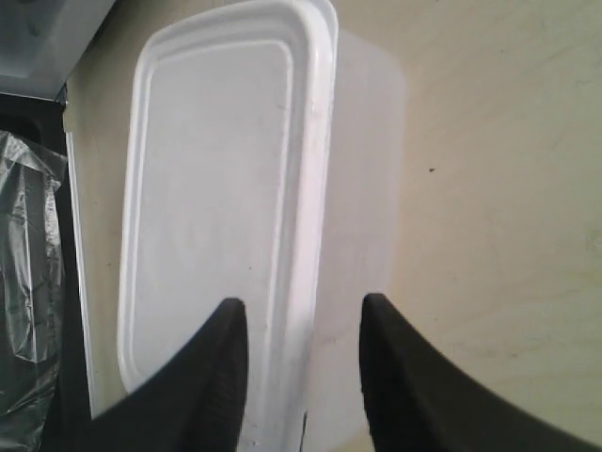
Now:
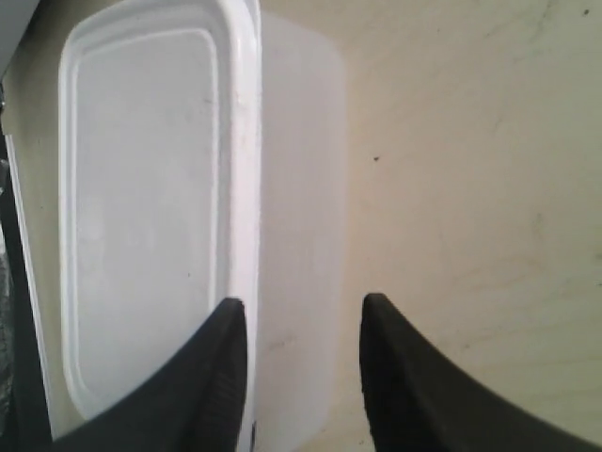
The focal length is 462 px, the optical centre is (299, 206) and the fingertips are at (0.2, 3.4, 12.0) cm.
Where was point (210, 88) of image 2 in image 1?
[283, 96]
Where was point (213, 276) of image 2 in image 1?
[274, 270]
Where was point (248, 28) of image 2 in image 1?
[326, 41]
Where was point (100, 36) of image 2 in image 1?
[177, 44]
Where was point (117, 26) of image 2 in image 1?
[195, 36]
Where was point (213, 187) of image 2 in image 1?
[280, 188]
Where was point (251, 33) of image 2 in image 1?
[328, 46]
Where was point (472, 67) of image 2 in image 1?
[534, 88]
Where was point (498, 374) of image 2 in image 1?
[545, 384]
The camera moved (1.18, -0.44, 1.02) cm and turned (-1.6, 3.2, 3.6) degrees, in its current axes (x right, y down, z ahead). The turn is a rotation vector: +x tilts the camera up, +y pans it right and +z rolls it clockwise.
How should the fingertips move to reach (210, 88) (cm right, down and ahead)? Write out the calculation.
Match in image 1: (283, 96)
Lens distortion: small
Without the rotation = (283, 96) rotated by (1.6, -3.2, -3.6) degrees = (250, 84)
Shift in x = 250 - 210 = 40 px
Pixels from centre = 250 - 299 = -49 px
Depth = (focal length · move right - pixels from centre · move ahead) / shift = (462 · 1.18 - (-49) · 1.02) / 40 = (545.16 - (-49.98)) / 40 = 595.14 / 40 = 14.9 cm
Right of the camera = (x - centre x) · depth / focal length = (210 - 299) · 14.9 / 462 = -2.9 cm
Down from the camera = (y - centre y) · depth / focal length = (88 - 206) · 14.9 / 462 = -3.8 cm
Offset = (right, down, depth) - fingertips = (-2.9, -3.8, 14.9) - (0.2, 3.4, 12.0) = (-3.1, -7.2, 2.9) cm
Between the fingers? no
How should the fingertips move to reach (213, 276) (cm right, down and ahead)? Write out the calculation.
Match in image 1: (274, 270)
Lens distortion: small
Without the rotation = (274, 270) rotated by (1.6, -3.2, -3.6) degrees = (252, 259)
Shift in x = 252 - 213 = 39 px
Pixels from centre = 252 - 299 = -47 px
Depth = (focal length · move right - pixels from centre · move ahead) / shift = (462 · 1.18 - (-47) · 1.02) / 39 = (545.16 - (-47.94)) / 39 = 593.1 / 39 = 15.2 cm
Right of the camera = (x - centre x) · depth / focal length = (213 - 299) · 15.2 / 462 = -2.8 cm
Down from the camera = (y - centre y) · depth / focal length = (276 - 206) · 15.2 / 462 = 2.3 cm
Offset = (right, down, depth) - fingertips = (-2.8, 2.3, 15.2) - (0.2, 3.4, 12.0) = (-3.0, -1.1, 3.2) cm
Between the fingers? no
